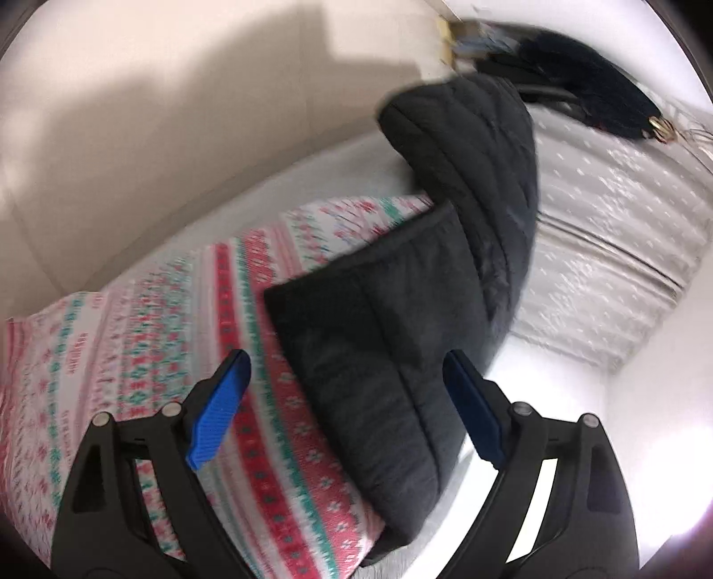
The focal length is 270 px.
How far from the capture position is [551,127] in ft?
3.867

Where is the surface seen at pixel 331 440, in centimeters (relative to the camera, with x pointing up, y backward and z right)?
(-6.8, -10.4, -0.7)

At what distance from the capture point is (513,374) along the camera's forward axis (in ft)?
7.099

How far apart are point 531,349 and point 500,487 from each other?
9.842 ft

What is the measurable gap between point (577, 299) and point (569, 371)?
2.946 feet

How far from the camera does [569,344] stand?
6.703 ft

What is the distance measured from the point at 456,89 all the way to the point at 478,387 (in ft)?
1.003

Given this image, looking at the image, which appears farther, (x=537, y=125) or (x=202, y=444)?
(x=537, y=125)

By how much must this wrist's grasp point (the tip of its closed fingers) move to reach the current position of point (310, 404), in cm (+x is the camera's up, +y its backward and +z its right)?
(-1.8, 2.0, -1.6)

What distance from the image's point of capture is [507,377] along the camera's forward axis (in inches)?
84.56

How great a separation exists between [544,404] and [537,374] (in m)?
0.331

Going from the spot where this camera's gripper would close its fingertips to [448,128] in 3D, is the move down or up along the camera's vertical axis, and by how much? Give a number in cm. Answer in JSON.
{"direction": "up", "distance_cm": 17.6}

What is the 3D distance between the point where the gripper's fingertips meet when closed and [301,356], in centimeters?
2.4

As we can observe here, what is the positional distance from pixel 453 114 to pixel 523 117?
0.175 m

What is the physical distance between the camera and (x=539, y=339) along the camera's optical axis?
2228 mm

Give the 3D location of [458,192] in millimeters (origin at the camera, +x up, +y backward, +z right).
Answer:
(72, -200, 88)

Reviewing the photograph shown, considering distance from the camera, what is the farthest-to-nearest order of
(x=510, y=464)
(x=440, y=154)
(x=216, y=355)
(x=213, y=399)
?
(x=440, y=154) → (x=216, y=355) → (x=213, y=399) → (x=510, y=464)

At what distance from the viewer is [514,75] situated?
38.87 inches

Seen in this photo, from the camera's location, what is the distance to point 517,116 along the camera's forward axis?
0.270 m

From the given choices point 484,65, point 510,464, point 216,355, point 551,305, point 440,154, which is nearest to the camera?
point 510,464

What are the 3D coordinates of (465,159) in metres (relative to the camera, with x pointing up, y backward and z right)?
(0.106, -0.207, 0.102)

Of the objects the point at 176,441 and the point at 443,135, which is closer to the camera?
the point at 176,441

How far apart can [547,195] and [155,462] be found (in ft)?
7.034

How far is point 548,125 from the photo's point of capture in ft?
3.884

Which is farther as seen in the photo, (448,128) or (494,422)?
(448,128)

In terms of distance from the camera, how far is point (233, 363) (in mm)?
93

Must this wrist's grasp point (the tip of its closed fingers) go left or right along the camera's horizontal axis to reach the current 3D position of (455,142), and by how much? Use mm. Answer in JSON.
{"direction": "right", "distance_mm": 96}
